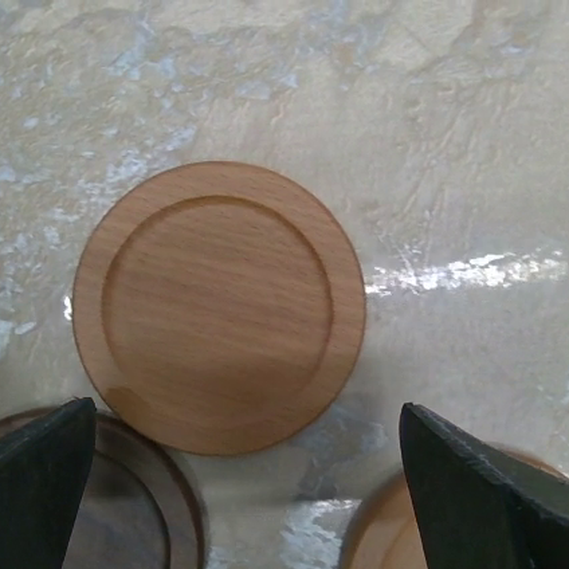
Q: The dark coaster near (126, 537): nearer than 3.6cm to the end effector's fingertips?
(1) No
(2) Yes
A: 1
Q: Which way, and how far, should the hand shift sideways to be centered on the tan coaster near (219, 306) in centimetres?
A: Left: 1cm
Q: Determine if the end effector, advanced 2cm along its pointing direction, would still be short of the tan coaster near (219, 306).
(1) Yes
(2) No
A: 1
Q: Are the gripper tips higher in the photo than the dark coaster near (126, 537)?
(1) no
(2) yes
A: 2
